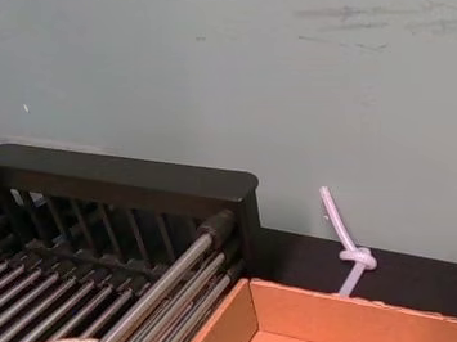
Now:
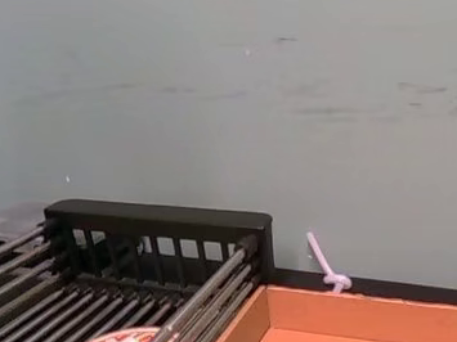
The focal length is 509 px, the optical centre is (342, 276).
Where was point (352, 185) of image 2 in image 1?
[381, 126]
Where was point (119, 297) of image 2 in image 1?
[70, 278]
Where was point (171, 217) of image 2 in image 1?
[123, 179]
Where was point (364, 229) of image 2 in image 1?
[398, 188]
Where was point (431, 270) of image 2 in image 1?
out of view
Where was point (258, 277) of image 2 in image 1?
[238, 266]
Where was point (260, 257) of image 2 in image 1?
[240, 238]
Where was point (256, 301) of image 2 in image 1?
[233, 303]
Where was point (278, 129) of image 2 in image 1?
[276, 42]
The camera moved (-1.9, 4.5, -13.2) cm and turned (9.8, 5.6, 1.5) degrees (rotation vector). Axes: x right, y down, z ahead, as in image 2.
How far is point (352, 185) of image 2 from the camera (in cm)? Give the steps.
Same point in image 1: (381, 126)
Lens distortion: small
Corrected for the turn = (381, 126) rotated by (-9.8, -5.6, -1.5) degrees = (328, 217)
Disparity in y = 217 - 185 = 32 px
Pixels from centre = 217 - 276 = -59 px
Depth = (focal length · move down - pixels from centre · move ahead) / disparity = (509 · 4.5 - (-59) · (-13.2)) / 32 = (2290.5 - 778.8) / 32 = 1511.7 / 32 = 47.2 cm
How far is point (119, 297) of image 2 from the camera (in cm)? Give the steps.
Same point in image 1: (70, 278)
Lens distortion: small
Corrected for the turn = (70, 278) rotated by (-9.8, -5.6, -1.5) degrees = (-2, 377)
Disparity in x = -2 - 119 = -121 px
Pixels from centre = -2 - 342 = -344 px
Depth = (focal length · move right - pixels from centre · move ahead) / disparity = (509 · (-1.9) - (-344) · (-13.2)) / (-121) = (-967.1 - 4540.8) / (-121) = -5507.9 / (-121) = 45.5 cm
